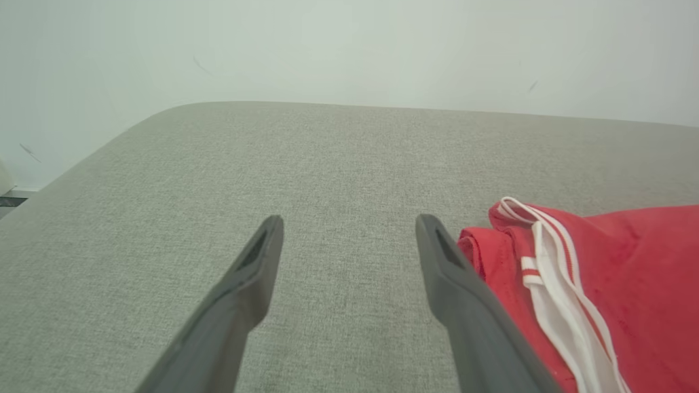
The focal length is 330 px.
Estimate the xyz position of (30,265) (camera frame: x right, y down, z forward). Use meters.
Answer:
(-0.225, 0.048, 0.219)

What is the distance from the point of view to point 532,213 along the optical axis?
0.19m

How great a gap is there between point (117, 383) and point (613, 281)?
267 millimetres

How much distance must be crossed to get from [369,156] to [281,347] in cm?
19.8

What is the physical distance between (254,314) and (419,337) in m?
0.12

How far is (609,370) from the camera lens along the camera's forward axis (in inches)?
5.56

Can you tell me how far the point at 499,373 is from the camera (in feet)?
0.20

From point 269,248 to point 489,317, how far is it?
0.06m

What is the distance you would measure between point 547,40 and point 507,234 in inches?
19.58

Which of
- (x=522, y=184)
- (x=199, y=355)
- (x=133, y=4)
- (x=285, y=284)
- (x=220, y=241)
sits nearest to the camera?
(x=199, y=355)

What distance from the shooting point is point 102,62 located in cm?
60.8

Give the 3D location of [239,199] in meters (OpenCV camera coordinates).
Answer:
(-0.088, 0.003, 0.265)

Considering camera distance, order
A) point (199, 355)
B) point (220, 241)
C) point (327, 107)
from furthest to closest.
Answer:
point (327, 107)
point (220, 241)
point (199, 355)

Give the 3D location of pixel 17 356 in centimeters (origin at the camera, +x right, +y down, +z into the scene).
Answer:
(-18.5, 8.8, 16.6)

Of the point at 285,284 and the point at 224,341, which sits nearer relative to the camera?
the point at 224,341

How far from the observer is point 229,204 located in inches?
10.28

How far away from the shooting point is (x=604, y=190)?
0.28 meters

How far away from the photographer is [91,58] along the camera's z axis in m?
0.60

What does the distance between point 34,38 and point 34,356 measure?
699mm

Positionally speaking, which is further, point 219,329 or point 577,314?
point 577,314

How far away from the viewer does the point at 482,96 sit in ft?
1.96

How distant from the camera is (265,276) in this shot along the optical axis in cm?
8.5

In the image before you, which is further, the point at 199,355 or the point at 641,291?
the point at 641,291
